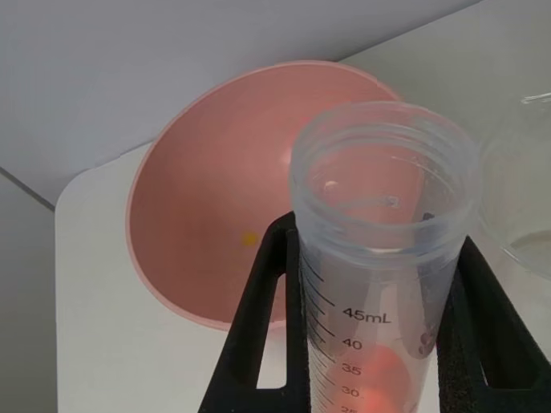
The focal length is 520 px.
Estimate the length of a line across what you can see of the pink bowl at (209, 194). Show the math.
Actual span ≈ 14.4 cm
Edge pixels: (150, 289), (319, 62)
Apparent span = sqrt((319 - 150)^2 + (289 - 62)^2) = 283 px
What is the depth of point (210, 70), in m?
0.350
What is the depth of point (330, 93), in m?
0.278
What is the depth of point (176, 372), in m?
0.302
